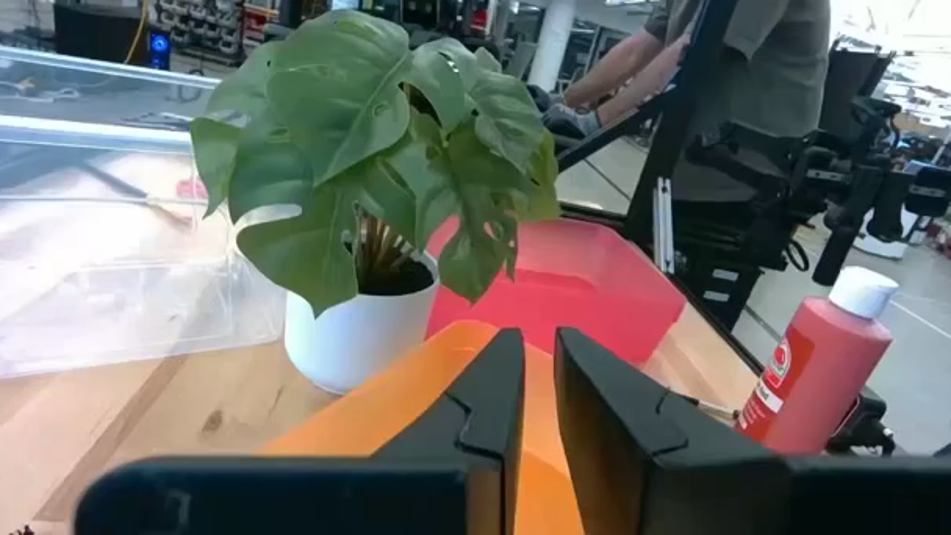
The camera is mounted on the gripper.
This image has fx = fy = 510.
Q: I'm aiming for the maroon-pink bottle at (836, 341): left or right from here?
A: Right.
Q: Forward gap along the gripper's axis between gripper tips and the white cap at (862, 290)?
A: Close to 16.8 cm.
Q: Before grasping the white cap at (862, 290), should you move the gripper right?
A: yep
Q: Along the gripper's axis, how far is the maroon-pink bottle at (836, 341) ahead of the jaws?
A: 16.0 cm along the approach axis.
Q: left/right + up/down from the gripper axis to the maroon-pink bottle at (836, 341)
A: Move the gripper 18.7 cm right and 8.9 cm down.
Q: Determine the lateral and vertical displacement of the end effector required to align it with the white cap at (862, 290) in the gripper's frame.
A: To line the gripper up with the white cap at (862, 290) in its own frame, it should move 20.1 cm right and 6.0 cm down.
